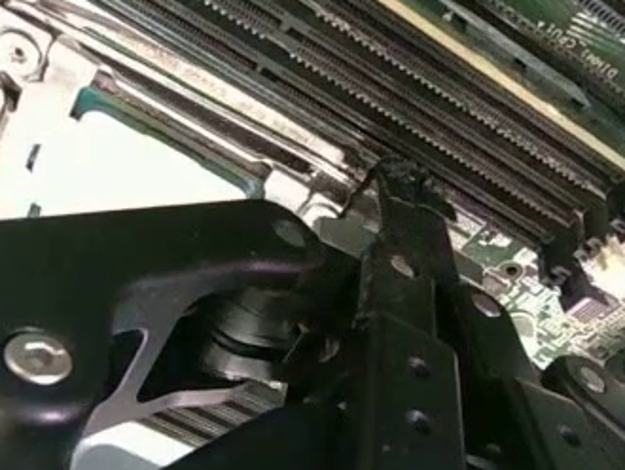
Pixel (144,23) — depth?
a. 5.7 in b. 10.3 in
a.

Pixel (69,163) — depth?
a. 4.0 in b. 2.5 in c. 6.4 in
c.

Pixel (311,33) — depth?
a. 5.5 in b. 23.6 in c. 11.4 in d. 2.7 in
a.

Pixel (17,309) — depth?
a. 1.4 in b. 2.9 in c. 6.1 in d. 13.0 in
b.

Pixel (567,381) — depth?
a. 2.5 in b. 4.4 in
b.

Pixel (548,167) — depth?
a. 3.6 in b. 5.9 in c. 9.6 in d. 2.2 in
b.

